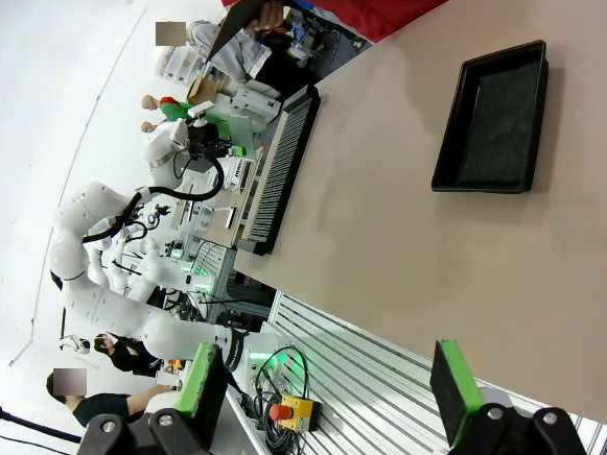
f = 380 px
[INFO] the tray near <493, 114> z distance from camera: 0.40 m
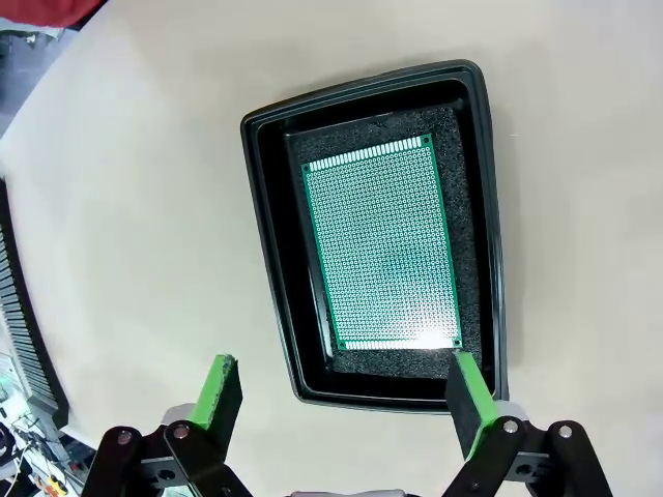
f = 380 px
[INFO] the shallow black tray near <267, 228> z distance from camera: 0.22 m
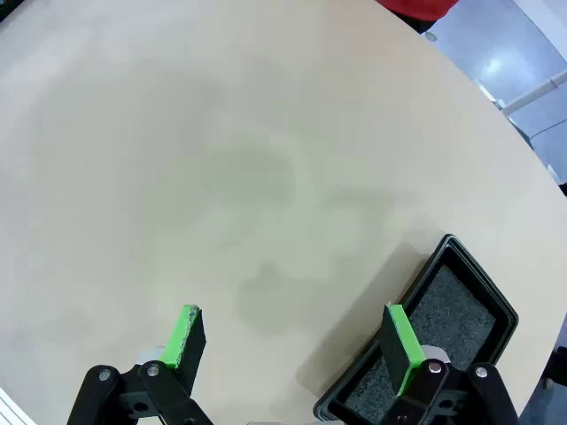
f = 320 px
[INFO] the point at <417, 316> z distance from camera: 0.25 m
